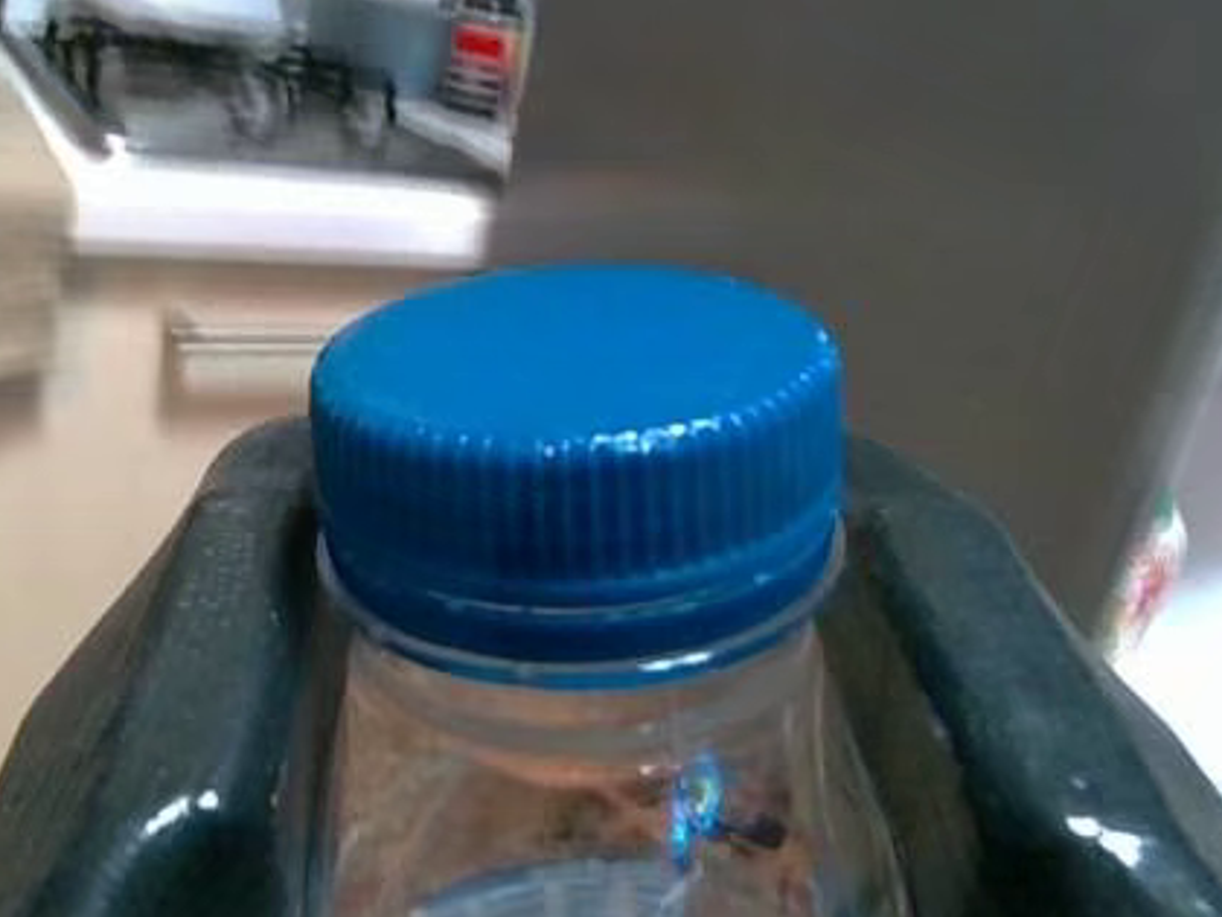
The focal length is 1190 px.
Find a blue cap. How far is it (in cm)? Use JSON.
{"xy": [577, 464], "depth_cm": 5.9}
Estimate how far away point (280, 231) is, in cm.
66.6
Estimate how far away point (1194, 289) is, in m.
0.369
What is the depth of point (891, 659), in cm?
6.6
